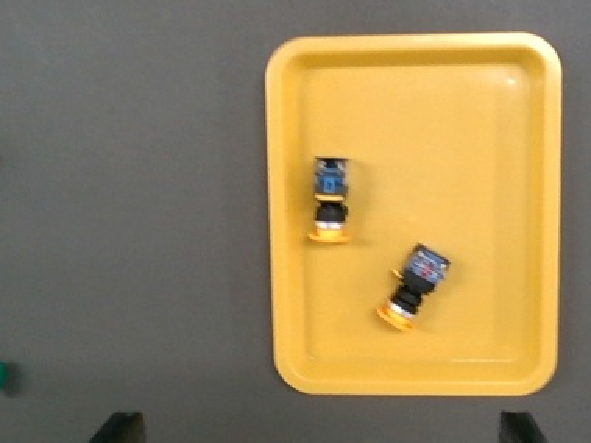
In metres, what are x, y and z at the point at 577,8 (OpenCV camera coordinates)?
(0.259, -0.196, 0.530)

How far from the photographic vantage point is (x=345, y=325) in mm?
596

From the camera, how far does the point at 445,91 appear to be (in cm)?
55.7

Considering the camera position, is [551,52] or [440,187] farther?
[440,187]

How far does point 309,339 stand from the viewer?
23.79 inches

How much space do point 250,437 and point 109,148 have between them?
1.072 feet

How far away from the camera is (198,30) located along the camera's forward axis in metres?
0.594

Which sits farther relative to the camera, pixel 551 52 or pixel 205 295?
pixel 205 295

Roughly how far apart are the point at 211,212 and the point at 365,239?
0.156 metres

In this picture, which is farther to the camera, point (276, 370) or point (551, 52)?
point (276, 370)

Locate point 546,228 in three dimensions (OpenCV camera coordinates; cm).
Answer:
(22.9, 0.6, 53.1)

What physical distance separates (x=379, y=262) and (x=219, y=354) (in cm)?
19.0

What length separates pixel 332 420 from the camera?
61.1 cm

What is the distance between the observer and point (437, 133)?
1.845 ft

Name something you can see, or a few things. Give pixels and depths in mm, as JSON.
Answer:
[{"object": "yellow tray", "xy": [471, 125], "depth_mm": 556}, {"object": "yellow buttons", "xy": [332, 200], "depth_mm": 546}]

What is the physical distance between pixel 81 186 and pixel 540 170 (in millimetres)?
450

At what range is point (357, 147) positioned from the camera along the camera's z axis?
1.890 ft

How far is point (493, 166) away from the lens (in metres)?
0.556
